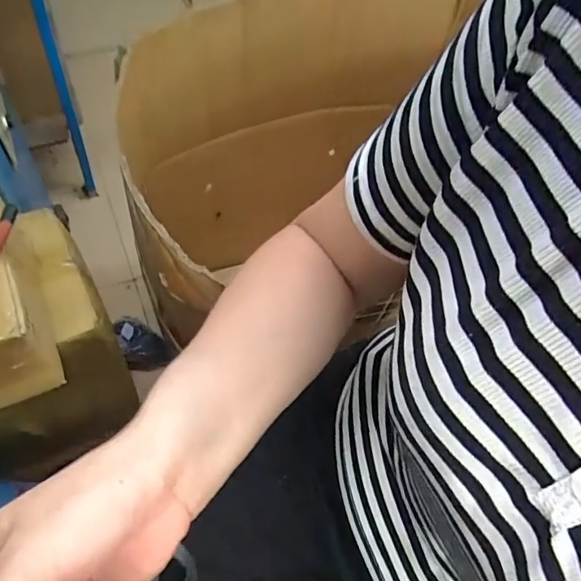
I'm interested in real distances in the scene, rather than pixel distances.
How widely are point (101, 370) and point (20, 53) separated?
806 mm

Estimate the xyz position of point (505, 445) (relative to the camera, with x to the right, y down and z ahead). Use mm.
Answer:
(86, 63, 207)

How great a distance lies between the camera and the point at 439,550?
315 mm

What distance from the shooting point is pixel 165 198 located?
3.530ft

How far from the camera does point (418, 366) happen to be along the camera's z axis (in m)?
0.235

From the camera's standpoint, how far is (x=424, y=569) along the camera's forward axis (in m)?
0.344

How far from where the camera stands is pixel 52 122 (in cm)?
124.7

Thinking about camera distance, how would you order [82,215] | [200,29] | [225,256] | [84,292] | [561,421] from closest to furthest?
[561,421] → [84,292] → [200,29] → [225,256] → [82,215]

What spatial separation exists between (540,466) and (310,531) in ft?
0.945

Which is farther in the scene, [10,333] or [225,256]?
[225,256]

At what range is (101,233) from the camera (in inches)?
57.85

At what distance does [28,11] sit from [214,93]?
40.0cm

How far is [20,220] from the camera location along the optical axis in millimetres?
658

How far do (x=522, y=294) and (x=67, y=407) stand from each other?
0.670 m

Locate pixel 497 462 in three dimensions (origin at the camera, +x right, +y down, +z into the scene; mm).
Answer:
(84, 72, 209)

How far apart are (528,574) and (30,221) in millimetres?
684

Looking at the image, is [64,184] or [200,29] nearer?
[200,29]

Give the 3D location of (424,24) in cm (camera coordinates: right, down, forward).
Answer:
(26.1, -52.8, 112.9)

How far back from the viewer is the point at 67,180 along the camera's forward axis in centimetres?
137.3

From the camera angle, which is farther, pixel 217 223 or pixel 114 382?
pixel 217 223

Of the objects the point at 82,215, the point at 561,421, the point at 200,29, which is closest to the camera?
the point at 561,421

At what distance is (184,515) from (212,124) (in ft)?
2.995

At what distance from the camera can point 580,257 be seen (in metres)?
0.194
